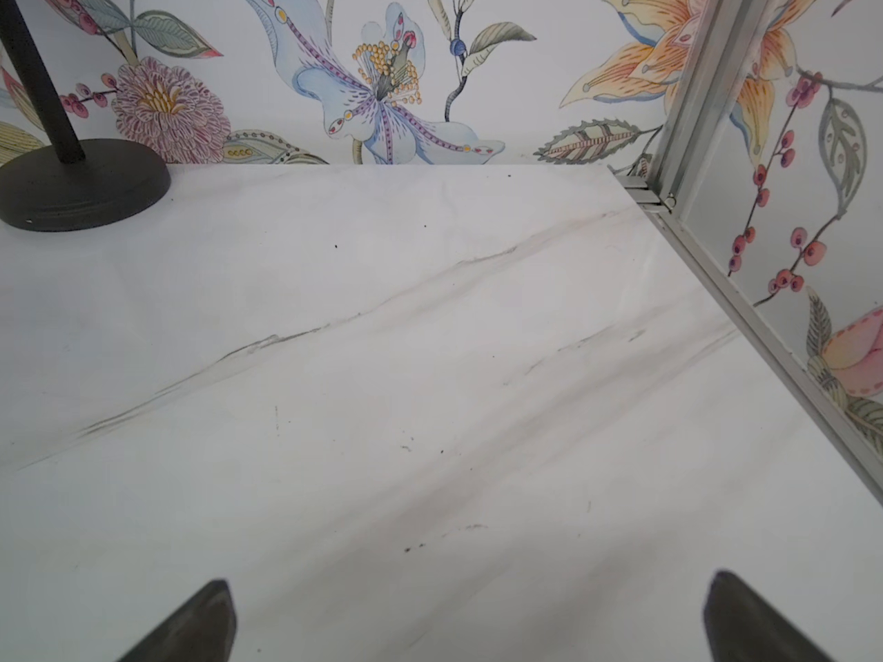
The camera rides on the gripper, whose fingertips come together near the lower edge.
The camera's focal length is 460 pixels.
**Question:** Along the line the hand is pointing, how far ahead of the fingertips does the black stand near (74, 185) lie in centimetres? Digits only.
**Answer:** 27.2

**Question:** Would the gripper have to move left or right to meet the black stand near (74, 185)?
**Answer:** left

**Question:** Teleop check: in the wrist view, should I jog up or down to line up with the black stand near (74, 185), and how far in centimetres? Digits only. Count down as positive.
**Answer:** -4.0

